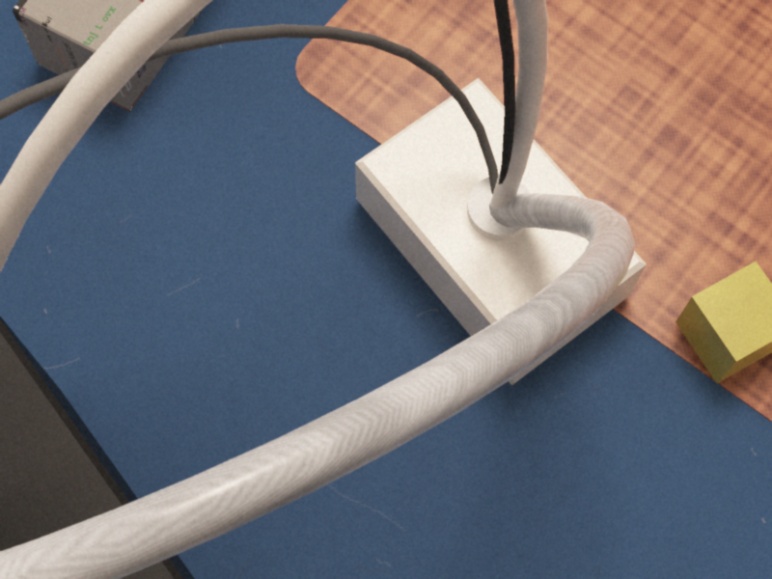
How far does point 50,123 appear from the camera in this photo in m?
0.240

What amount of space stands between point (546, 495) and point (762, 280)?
0.107 metres

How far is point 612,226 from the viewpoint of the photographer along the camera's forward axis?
34.0cm

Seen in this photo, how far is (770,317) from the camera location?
45.2 centimetres

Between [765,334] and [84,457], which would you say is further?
[765,334]

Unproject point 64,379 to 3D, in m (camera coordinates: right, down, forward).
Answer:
(-0.116, 0.033, 0.472)

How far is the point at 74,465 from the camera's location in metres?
0.356

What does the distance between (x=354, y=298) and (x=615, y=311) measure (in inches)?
3.80

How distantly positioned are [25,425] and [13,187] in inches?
5.05

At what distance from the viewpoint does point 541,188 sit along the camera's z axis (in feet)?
1.510

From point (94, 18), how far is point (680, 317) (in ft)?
0.789

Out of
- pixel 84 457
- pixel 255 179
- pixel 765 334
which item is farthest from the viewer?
pixel 255 179

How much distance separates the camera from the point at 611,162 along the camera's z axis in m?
0.503

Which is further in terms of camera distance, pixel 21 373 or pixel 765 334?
pixel 765 334

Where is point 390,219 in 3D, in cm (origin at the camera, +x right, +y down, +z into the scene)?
(0.2, -2.5, 47.2)

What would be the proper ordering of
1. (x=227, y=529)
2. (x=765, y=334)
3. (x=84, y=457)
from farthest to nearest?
(x=765, y=334) → (x=84, y=457) → (x=227, y=529)

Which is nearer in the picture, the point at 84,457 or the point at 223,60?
the point at 84,457

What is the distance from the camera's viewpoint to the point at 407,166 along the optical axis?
18.23 inches

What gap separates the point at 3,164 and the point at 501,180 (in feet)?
0.656

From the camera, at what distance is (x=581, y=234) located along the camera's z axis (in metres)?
0.387

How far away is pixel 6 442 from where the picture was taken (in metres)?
0.358

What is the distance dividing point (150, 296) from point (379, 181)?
0.318 feet

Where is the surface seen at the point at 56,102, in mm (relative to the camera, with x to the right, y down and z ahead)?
(-60, -34, 239)
